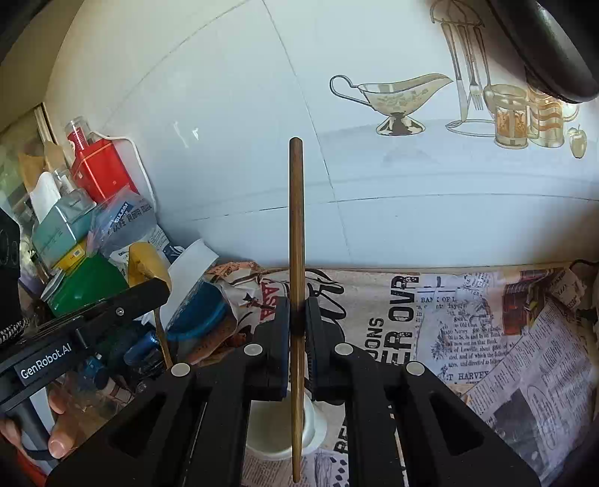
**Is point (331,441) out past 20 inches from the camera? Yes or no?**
No

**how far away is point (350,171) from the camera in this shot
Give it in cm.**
27.0 centimetres

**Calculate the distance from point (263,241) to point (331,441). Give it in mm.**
341 millimetres

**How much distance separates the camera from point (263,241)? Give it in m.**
0.412 metres

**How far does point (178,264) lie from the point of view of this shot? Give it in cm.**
32.5 centimetres

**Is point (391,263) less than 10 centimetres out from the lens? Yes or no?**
No

